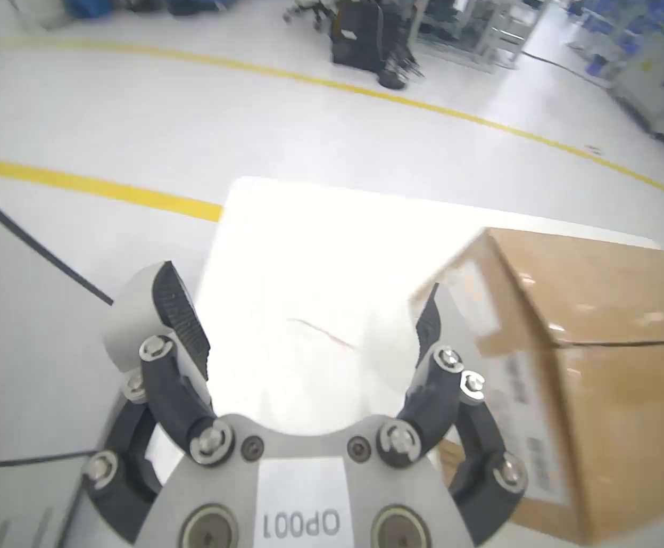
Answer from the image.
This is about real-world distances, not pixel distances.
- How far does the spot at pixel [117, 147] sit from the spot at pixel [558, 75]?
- Around 498.2 cm.
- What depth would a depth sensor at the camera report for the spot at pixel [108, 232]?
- Depth: 100.5 cm.
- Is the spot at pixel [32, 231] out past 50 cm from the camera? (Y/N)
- Y.
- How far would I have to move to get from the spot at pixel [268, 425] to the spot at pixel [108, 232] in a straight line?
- I get 121.7 cm.
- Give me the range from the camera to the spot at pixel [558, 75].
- About 318.8 cm.
